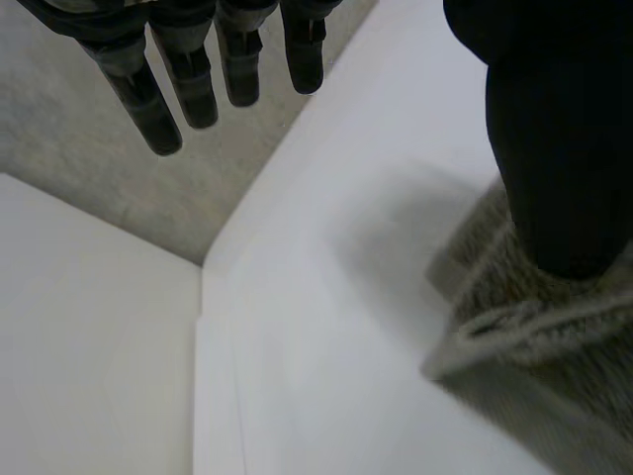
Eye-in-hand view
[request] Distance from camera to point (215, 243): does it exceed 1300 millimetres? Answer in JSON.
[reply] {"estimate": false}
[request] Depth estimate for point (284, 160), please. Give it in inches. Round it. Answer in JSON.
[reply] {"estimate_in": 21}
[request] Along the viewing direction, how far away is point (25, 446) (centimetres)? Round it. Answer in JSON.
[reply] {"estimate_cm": 27}
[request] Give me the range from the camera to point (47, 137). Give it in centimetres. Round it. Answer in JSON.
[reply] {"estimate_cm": 52}
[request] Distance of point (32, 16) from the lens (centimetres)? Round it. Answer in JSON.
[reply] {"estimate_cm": 46}
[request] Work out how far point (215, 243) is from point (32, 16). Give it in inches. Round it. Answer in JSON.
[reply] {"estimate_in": 14}
